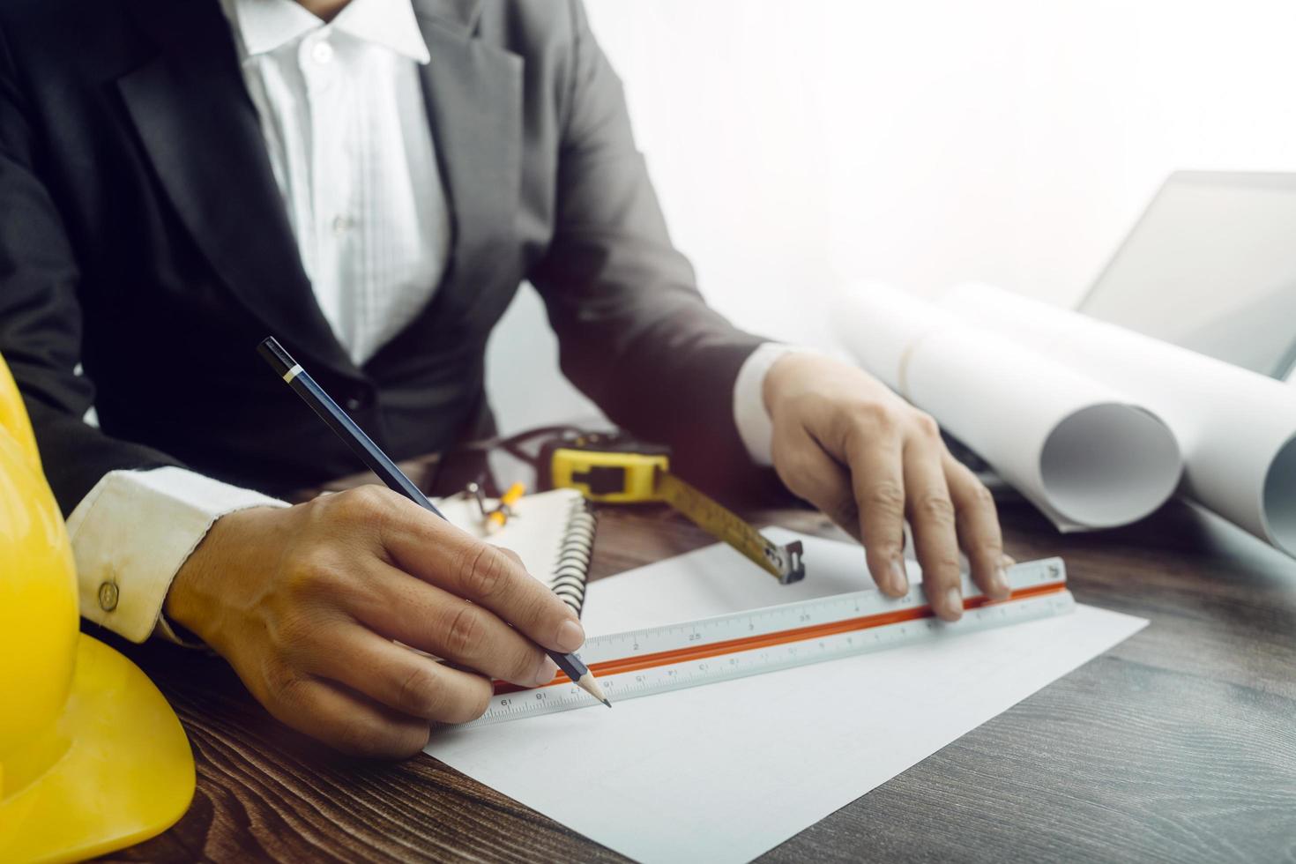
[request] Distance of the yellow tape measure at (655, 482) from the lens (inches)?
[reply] The yellow tape measure at (655, 482) sits about 24.5 inches away.
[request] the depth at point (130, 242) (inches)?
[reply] 24.8 inches from the camera.
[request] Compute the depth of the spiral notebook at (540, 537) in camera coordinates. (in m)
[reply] 0.550 metres.
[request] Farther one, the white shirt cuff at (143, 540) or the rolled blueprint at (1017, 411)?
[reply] The rolled blueprint is further.
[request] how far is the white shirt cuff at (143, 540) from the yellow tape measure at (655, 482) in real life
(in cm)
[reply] Looks like 24.8 centimetres.
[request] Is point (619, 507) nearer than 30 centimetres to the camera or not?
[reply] No.
